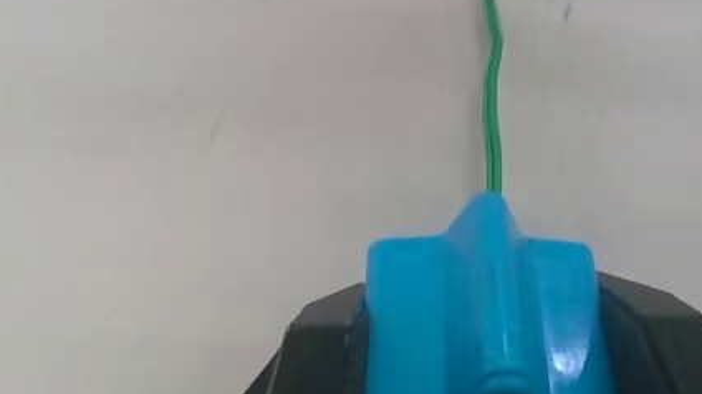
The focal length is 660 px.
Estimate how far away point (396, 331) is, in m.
0.08
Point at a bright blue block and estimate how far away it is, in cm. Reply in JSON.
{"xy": [485, 333], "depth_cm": 7.5}
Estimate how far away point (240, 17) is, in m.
0.15
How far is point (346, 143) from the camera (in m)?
0.13
